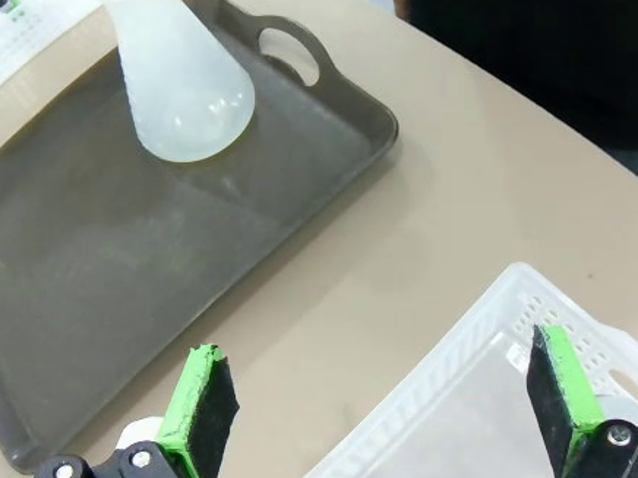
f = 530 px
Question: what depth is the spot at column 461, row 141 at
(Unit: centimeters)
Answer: The depth is 39.6 centimeters.

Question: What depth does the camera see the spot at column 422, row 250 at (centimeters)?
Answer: Its depth is about 36.5 centimeters.

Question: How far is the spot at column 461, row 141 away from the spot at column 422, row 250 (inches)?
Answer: My estimate is 3.9 inches.

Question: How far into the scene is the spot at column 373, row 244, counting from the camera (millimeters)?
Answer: Around 372 millimeters.

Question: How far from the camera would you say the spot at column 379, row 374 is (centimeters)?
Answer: Close to 33.3 centimeters.

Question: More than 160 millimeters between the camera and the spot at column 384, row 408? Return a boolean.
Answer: True

